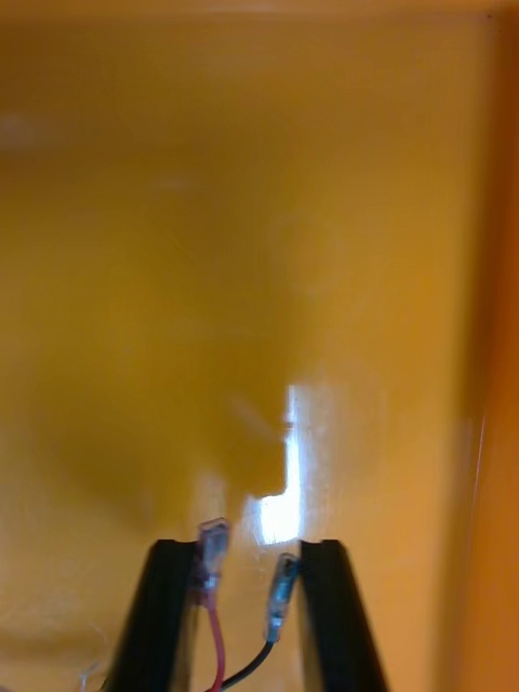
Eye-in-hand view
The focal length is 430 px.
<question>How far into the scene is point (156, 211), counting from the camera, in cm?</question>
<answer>9.0 cm.</answer>
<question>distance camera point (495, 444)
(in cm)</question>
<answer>12.3 cm.</answer>
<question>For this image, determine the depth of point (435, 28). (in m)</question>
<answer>0.091 m.</answer>
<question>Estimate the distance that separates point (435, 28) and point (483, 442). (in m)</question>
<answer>0.107 m.</answer>
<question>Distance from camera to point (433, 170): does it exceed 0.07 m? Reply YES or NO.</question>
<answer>YES.</answer>
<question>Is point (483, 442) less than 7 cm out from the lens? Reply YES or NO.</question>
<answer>NO.</answer>
